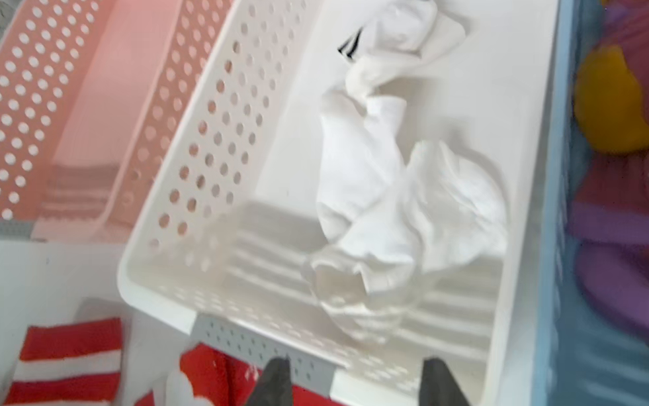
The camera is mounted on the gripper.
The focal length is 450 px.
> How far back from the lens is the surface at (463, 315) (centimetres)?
26.1 cm, roughly.
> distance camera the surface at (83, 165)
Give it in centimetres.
Its depth is about 44.0 cm.
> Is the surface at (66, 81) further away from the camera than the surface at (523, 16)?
yep
